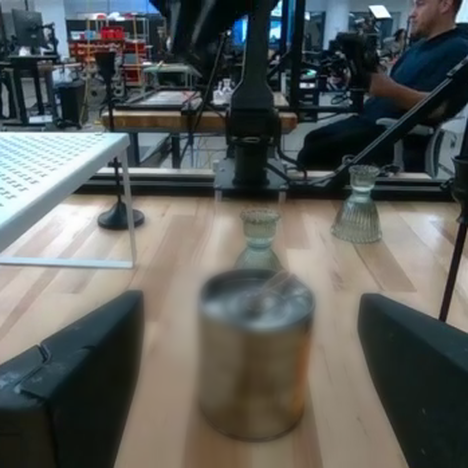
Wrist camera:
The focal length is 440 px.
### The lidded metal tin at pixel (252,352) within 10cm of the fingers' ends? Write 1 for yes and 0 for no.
0

